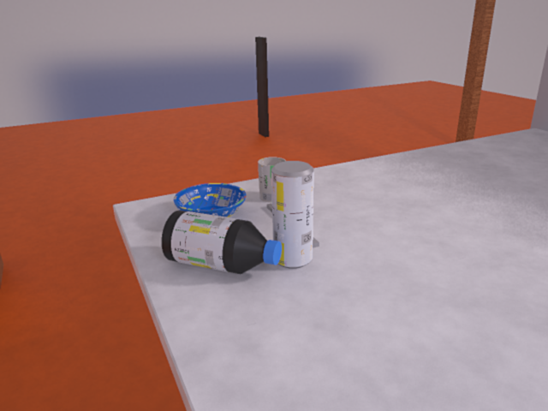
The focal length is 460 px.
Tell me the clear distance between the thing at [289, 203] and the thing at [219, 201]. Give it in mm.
108 millimetres

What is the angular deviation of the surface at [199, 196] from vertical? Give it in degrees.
40 deg

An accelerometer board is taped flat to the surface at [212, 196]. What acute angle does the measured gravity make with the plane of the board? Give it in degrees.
43 deg

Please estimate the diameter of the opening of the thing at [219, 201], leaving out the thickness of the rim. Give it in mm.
109 millimetres

